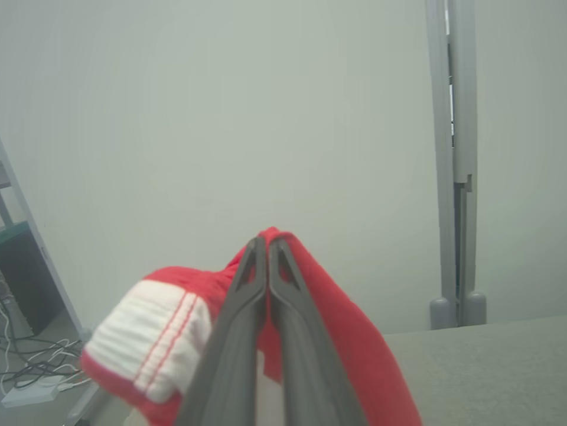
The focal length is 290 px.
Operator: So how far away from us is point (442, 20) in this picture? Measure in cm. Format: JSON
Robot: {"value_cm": 49.9}
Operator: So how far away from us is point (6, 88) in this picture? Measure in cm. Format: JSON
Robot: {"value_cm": 60.6}
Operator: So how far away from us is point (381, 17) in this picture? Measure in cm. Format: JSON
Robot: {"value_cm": 50.1}
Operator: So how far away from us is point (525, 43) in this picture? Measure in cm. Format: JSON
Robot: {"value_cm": 48.9}
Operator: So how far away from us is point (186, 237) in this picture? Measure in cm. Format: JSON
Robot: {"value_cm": 66.0}
